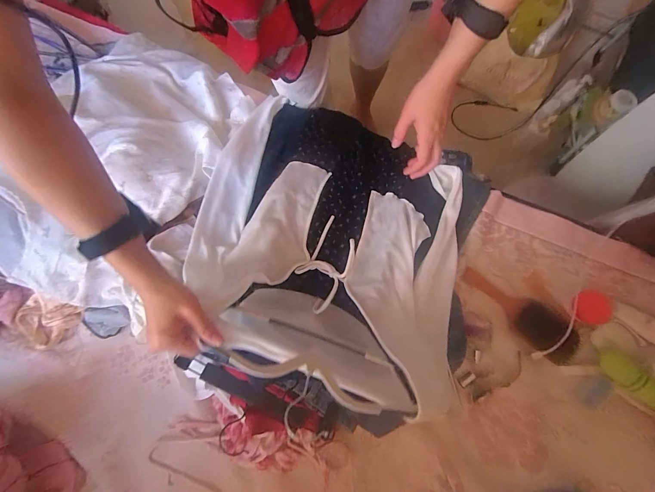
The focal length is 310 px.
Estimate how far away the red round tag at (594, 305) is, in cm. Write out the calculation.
Endpoints: (574, 307), (613, 307)
Actual size ≈ 7.5 cm
Size in pixels = 613 - 574 = 39 px
Depth = focal length · actual size / size in pixels = 310 · 7.5 / 39 = 59.6 cm
